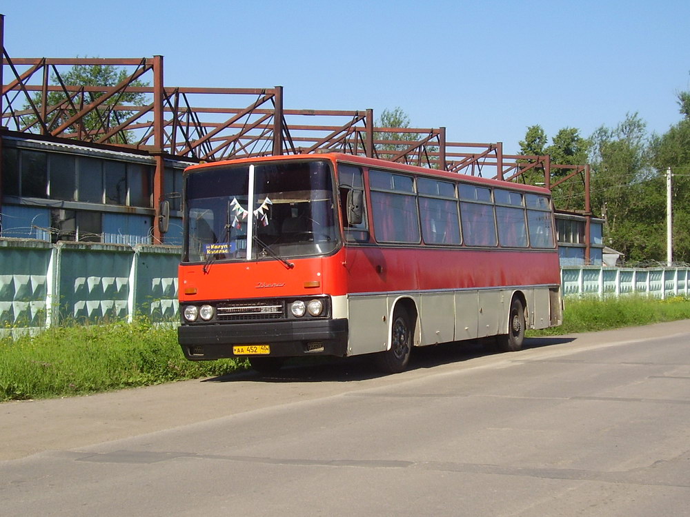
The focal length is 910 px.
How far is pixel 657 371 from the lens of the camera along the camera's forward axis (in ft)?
47.1

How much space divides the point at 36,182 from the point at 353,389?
20.7 meters

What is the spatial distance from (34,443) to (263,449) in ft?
7.69

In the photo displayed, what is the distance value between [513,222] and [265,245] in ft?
26.6

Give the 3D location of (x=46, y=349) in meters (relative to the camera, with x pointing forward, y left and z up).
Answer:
(12.98, 4.23, -1.30)

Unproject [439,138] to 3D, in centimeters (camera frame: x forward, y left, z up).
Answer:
(4550, -469, 596)

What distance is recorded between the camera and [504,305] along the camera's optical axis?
18516mm

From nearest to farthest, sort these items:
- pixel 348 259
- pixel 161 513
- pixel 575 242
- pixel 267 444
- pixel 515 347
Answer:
pixel 161 513 → pixel 267 444 → pixel 348 259 → pixel 515 347 → pixel 575 242

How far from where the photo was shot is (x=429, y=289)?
50.5 feet

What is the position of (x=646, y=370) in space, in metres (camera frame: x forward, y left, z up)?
(14.45, -4.76, -1.77)

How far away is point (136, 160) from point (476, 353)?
18.6 m

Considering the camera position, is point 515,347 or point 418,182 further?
point 515,347

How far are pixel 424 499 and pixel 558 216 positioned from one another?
59981mm

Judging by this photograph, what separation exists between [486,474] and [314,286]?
6.04m

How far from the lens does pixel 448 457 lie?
24.7 feet

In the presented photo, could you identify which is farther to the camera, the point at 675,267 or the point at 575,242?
the point at 575,242

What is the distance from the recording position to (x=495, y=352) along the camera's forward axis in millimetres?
19125

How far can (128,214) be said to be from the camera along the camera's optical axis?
33.2 meters

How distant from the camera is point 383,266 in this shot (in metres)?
14.0

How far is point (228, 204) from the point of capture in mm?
13266

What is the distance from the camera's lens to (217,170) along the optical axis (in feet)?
44.2

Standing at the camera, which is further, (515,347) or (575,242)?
(575,242)

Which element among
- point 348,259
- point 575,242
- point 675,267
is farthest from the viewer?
point 575,242
